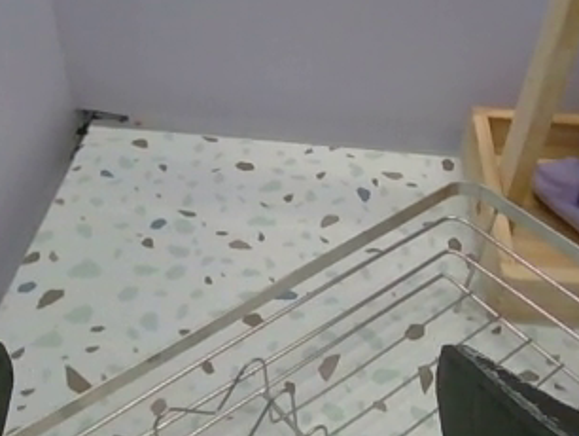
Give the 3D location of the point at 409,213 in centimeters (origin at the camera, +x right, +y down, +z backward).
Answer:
(8.7, -0.3, -54.5)

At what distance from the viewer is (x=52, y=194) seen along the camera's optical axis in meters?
0.760

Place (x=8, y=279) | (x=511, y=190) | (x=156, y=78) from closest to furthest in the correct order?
(x=511, y=190) → (x=8, y=279) → (x=156, y=78)

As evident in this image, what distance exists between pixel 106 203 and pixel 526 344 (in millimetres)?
396

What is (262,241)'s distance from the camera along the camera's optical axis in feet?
2.202

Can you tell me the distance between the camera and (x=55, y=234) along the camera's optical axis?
26.28 inches

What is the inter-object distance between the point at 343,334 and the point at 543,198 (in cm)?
24.8

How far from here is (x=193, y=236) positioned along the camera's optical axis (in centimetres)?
67.2

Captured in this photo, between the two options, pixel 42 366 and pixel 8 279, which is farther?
pixel 8 279

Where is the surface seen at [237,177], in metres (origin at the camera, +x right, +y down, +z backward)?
(-0.052, -0.040, -0.737)

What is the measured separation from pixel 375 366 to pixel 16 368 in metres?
0.277

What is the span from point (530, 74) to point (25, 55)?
0.445 metres

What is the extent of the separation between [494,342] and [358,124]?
0.298 m

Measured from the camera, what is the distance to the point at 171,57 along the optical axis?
768mm

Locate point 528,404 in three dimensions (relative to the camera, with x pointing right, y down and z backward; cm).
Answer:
(3.4, 2.7, -10.7)

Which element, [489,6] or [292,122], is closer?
[489,6]

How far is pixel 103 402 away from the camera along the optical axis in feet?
1.756

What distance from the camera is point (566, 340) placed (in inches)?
23.54

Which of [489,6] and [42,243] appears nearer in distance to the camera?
[42,243]

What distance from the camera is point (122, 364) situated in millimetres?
561

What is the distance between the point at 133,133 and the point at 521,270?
0.424 metres

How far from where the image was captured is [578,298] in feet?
1.888

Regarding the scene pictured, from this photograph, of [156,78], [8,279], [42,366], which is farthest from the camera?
[156,78]
